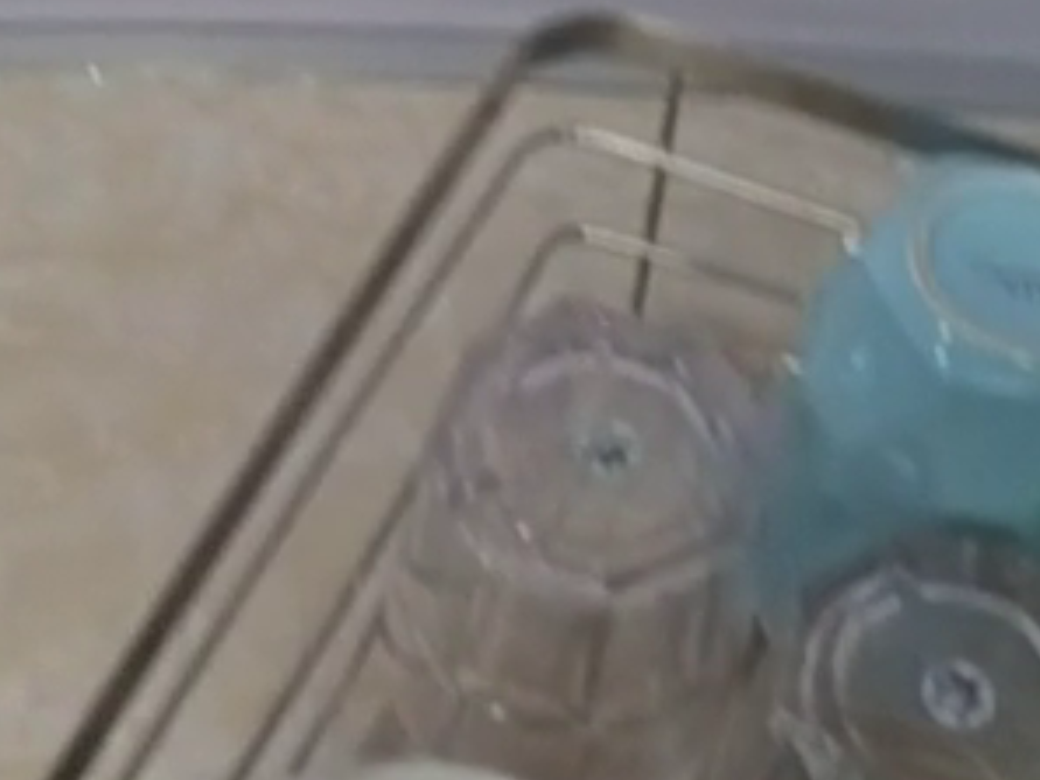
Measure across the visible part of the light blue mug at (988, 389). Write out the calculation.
Physical size ≈ 7.4 cm
Edges: (949, 159), (1012, 531)
Size in pixels = sqrt((1012 - 949)^2 + (531 - 159)^2) = 377 px
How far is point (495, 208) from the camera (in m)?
0.518
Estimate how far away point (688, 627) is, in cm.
32.9
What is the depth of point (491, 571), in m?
0.328
